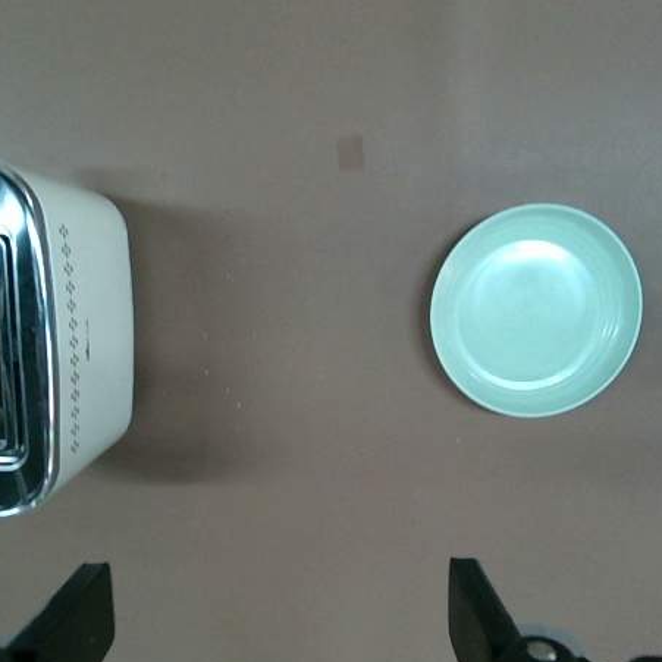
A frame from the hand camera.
[request] Measure the width of the plate seen at [536, 307] from the image. Use centimetres.
[reply] 20
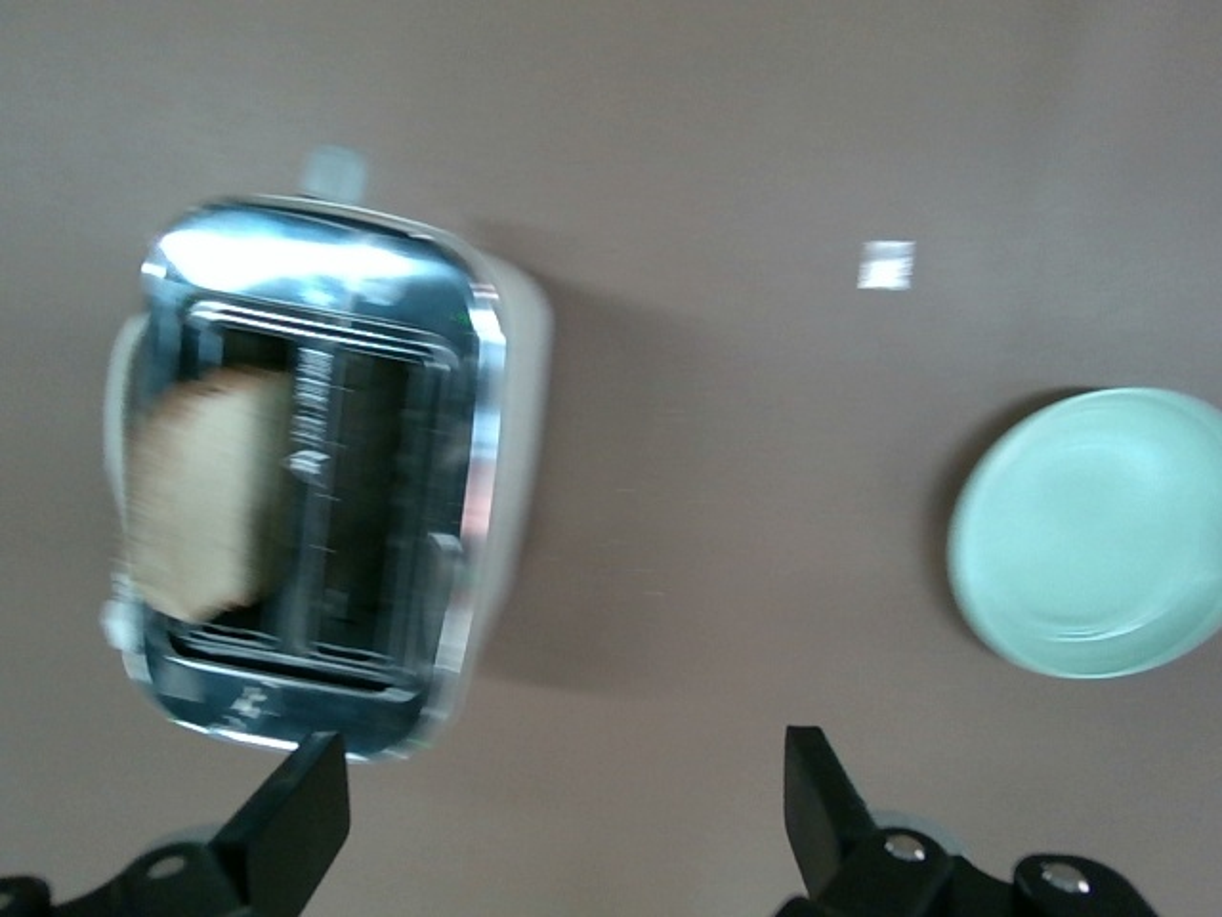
[request] Measure the width of the bread slice from the image. Use centimetres.
[reply] 6
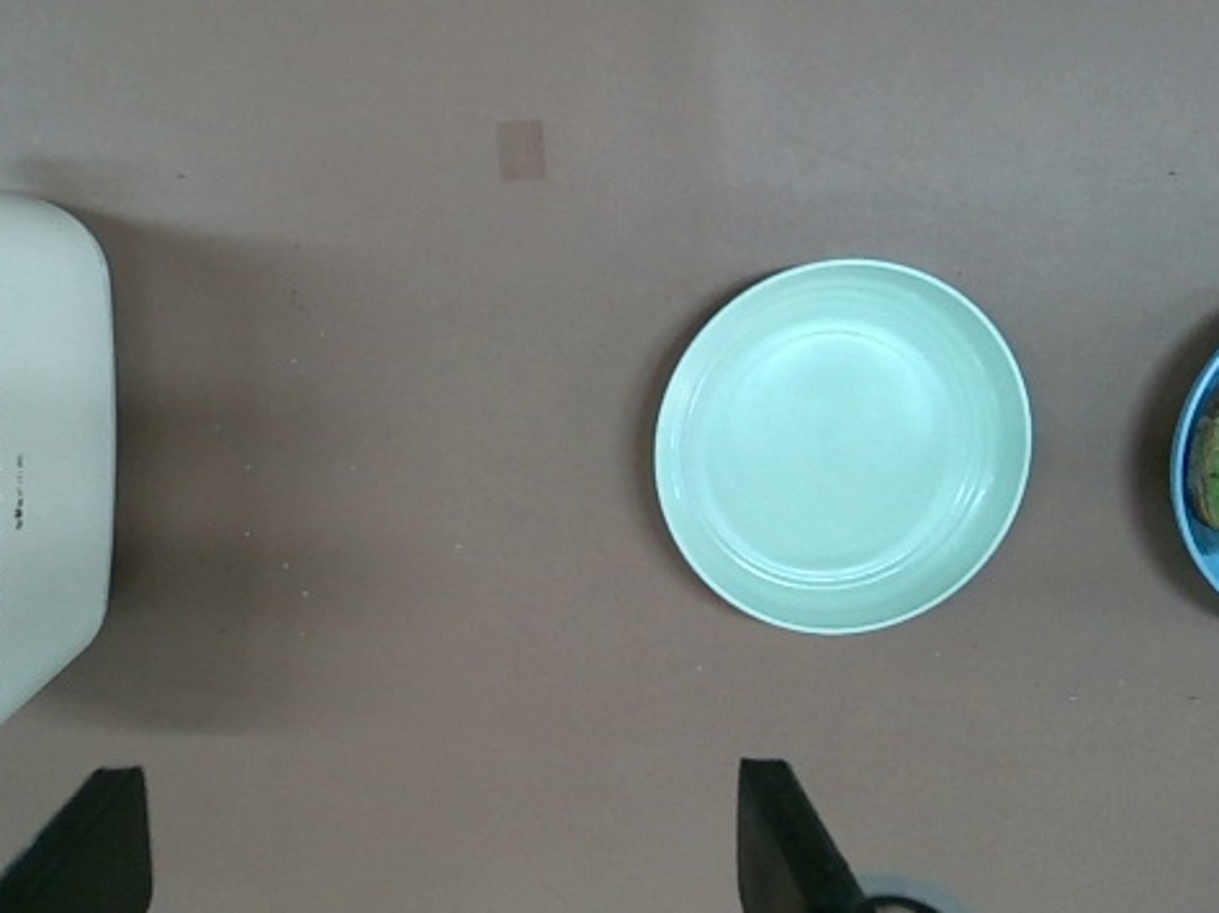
[request] Measure the width of the green plate from the image. Use centimetres.
[reply] 20
